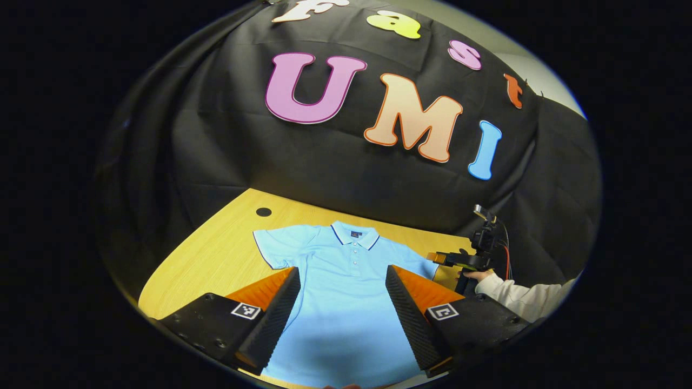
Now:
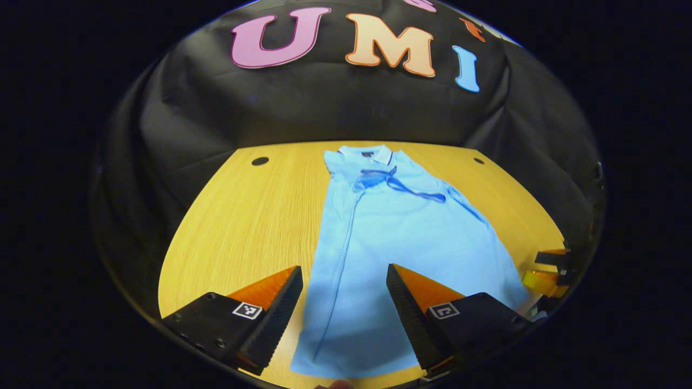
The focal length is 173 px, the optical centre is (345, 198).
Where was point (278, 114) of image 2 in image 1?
[292, 172]
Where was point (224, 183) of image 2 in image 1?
[227, 223]
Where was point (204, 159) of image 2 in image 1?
[218, 185]
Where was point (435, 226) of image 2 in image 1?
[374, 314]
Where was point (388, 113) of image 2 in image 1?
[389, 195]
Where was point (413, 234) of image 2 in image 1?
[351, 316]
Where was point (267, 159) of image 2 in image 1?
[270, 211]
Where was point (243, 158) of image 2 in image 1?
[251, 201]
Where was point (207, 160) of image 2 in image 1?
[221, 187]
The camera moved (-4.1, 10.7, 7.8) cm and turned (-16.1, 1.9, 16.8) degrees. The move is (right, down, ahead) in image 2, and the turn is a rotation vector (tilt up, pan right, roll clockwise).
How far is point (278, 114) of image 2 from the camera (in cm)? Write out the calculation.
In image 1: (292, 172)
Lens distortion: too large to triangulate
Depth ≈ 46.7 cm
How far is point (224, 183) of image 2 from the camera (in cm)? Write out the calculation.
In image 1: (227, 223)
Lens distortion: too large to triangulate
Depth ≈ 34.5 cm
